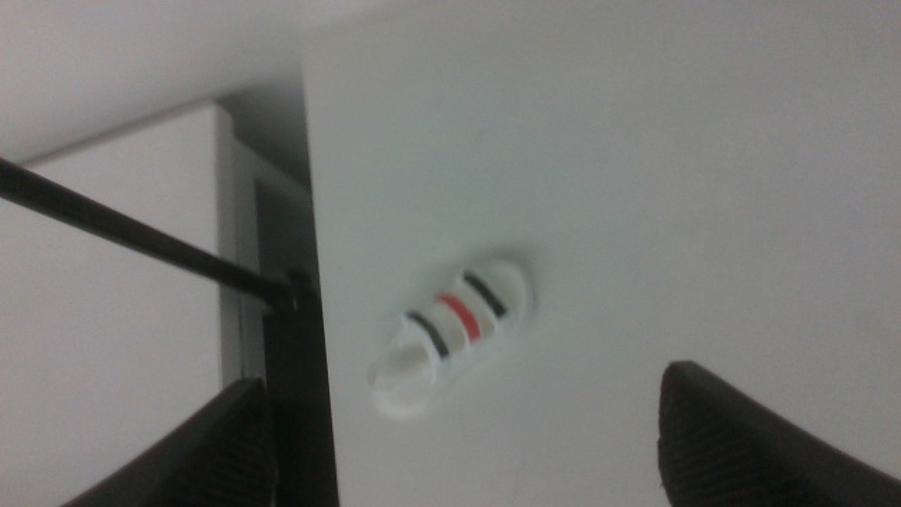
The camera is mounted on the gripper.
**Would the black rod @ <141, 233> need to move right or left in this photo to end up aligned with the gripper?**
right

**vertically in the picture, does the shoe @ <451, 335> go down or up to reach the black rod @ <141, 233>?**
up

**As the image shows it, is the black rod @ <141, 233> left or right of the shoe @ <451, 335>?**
left

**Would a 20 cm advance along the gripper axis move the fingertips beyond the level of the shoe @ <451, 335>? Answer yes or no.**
No.

